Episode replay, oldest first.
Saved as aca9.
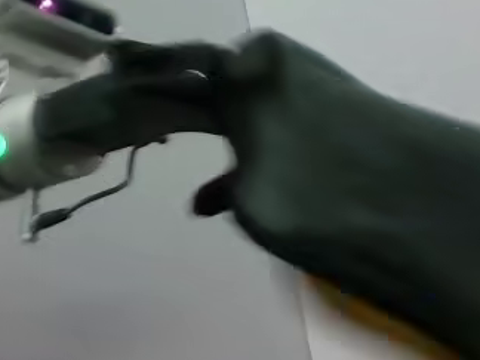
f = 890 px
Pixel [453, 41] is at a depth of 726 millimetres.
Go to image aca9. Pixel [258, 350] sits 906 millimetres from the camera.
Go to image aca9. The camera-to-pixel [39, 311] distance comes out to 807 millimetres.
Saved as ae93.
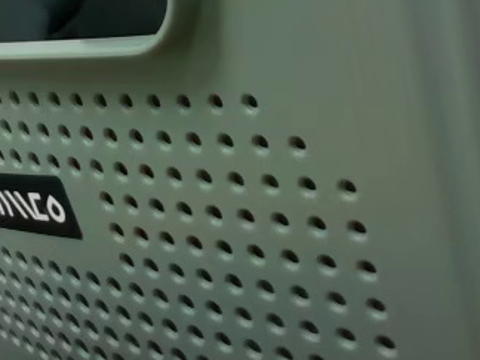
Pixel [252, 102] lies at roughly 204 millimetres from the camera.
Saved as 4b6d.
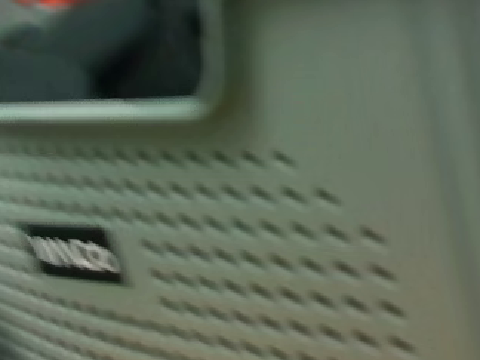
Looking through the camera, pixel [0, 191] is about 334 millimetres away.
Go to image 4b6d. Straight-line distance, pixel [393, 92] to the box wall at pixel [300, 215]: 48 millimetres.
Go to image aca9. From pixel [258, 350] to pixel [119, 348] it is 148 millimetres.
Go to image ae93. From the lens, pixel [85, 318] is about 296 millimetres away.
